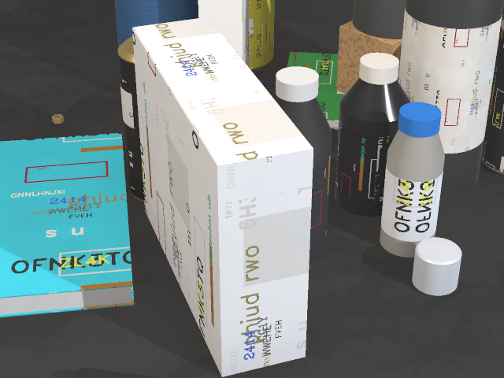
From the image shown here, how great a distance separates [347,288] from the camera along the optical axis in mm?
718

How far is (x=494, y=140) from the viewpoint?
840 mm

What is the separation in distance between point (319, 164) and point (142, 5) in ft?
0.958

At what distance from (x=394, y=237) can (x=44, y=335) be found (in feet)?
0.884

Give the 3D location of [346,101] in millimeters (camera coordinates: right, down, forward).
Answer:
(74, -69, 767)

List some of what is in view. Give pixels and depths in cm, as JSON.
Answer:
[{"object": "bottle", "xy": [368, 134], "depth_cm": 75.8}, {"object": "box", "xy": [225, 193], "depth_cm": 56.4}]

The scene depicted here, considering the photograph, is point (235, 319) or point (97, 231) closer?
point (235, 319)

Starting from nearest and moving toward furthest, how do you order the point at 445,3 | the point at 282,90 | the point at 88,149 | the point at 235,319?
1. the point at 235,319
2. the point at 282,90
3. the point at 445,3
4. the point at 88,149

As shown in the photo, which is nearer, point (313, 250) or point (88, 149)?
point (313, 250)

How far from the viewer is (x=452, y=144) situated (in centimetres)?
79.9

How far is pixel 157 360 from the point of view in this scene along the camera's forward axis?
2.145 feet

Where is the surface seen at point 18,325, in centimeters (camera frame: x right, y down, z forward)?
(-16.3, 9.5, 68.4)

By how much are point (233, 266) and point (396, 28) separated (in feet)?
1.269

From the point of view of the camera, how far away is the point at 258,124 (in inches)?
23.26

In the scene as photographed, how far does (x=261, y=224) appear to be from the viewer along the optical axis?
1.918 feet

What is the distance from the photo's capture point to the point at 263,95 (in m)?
0.623

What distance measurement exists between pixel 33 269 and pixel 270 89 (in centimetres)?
37.0

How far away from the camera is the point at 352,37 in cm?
92.3
